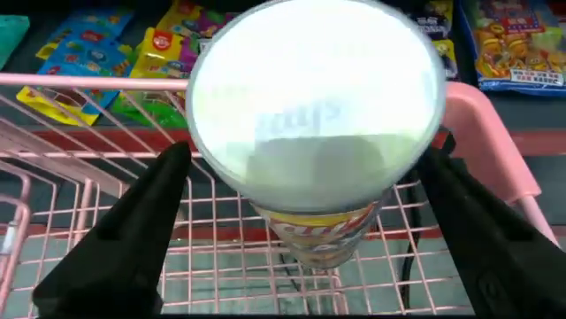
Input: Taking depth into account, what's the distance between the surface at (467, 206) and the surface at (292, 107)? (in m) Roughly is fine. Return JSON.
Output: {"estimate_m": 0.06}
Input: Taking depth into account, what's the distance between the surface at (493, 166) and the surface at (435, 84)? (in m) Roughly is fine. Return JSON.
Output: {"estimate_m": 0.12}
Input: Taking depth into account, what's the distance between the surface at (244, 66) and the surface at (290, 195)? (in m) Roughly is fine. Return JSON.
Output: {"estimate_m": 0.04}
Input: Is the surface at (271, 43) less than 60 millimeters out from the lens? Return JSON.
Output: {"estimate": false}
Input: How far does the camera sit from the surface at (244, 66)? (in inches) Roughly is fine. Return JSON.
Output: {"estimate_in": 3}
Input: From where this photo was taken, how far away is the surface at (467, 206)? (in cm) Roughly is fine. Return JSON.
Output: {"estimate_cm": 9}
